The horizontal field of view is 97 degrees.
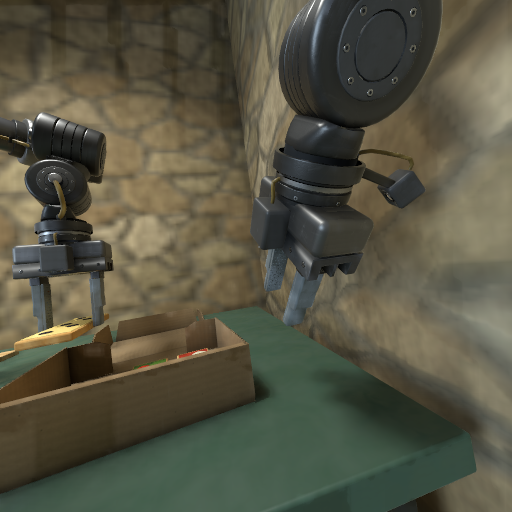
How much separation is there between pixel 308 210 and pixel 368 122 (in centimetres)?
6.1

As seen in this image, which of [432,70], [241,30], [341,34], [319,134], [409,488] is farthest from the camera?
[241,30]

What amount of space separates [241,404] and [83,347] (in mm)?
299

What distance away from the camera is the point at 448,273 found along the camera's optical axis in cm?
21.6

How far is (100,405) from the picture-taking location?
0.204 meters

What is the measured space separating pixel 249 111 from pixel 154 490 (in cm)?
98.1

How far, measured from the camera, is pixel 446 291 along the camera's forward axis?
0.723ft

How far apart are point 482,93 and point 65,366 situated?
59.2 centimetres

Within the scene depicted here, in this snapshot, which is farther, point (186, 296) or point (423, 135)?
point (186, 296)

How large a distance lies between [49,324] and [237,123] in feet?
3.233

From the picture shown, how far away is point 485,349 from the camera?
19.4 cm

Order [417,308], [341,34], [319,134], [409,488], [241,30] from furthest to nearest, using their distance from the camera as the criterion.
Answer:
[241,30], [417,308], [409,488], [319,134], [341,34]

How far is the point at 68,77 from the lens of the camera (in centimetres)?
86.5

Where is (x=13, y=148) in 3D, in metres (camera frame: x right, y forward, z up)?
(-0.480, 0.443, 0.213)

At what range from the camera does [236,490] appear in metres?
0.154

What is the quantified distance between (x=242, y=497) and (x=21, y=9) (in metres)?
1.573

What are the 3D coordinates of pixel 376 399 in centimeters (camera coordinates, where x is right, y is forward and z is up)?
(12.4, 23.1, -14.8)

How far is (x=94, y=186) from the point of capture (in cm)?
85.1

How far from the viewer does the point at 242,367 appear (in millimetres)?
253

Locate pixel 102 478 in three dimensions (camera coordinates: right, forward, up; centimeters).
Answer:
(-12.3, 17.9, -17.8)

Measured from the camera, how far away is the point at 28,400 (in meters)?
0.188

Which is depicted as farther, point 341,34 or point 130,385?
point 130,385

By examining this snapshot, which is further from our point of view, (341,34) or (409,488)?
(409,488)
